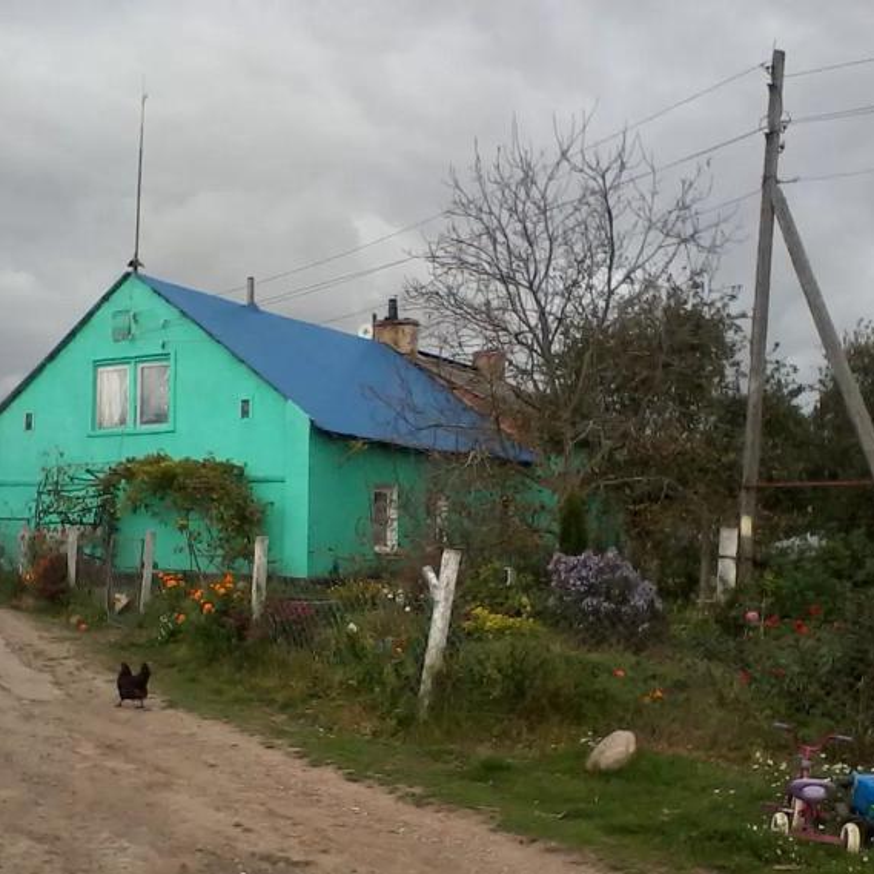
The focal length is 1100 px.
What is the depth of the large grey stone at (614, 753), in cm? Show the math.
Endpoints: (589, 770), (633, 732)
Real size: about 40.2 cm
Size in the image = sqrt((633 - 589)^2 + (770 - 732)^2) = 58 px
Depth = focal length * real size / size in the image = 1100 * 40.2 / 58 = 762.4 cm
